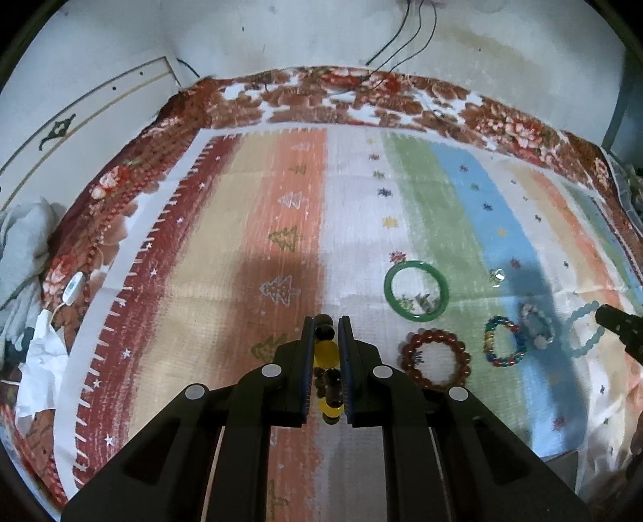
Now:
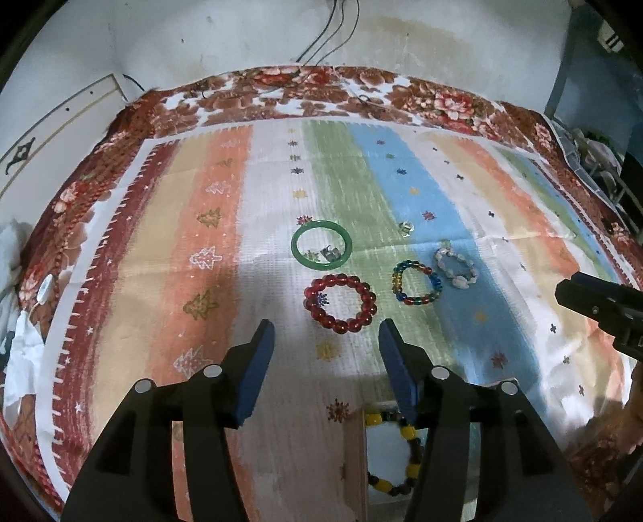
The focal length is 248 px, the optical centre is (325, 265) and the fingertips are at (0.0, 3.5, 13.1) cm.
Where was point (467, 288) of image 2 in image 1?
[544, 349]
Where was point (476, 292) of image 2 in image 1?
[551, 353]
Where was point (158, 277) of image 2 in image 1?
[217, 305]
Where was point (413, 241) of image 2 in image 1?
[503, 293]
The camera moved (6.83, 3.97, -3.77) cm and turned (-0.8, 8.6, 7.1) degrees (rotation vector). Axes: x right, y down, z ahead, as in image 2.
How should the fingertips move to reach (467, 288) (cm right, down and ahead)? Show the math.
Match in image 1: (544, 349)
Lens distortion: too large to triangulate
Depth: about 28.2 cm
Right of the camera: about 18.3 cm
Down from the camera: about 3.0 cm
From the fingertips = (right, down, depth) - fingertips = (18.3, 3.0, 28.2) - (0.0, 3.5, 13.1) = (18.3, -0.5, 15.1) cm
Is that point where the fingertips would close? no
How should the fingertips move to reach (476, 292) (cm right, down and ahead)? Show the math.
Match in image 1: (551, 353)
Lens distortion: too large to triangulate
Depth: about 27.8 cm
Right of the camera: about 19.6 cm
Down from the camera: about 3.6 cm
From the fingertips = (right, down, depth) - fingertips = (19.6, 3.6, 27.8) - (0.0, 3.5, 13.1) = (19.6, 0.1, 14.7) cm
Is that point where the fingertips would close? no
